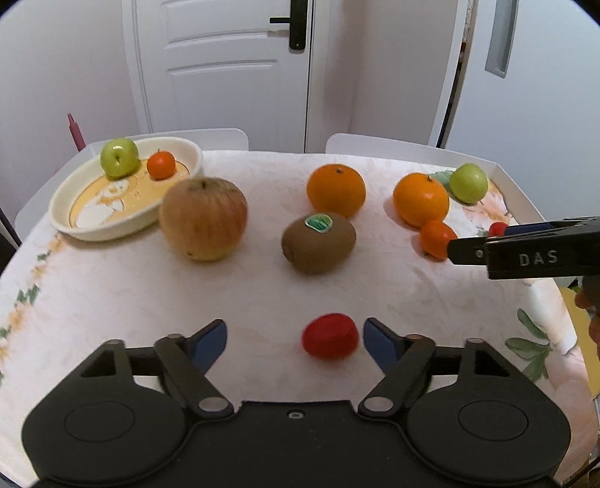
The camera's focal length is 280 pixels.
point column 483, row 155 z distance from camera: 40.4 centimetres
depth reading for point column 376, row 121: 71.1 centimetres
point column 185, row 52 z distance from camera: 87.0 centimetres
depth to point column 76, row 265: 21.3 centimetres
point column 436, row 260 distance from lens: 24.0 centimetres
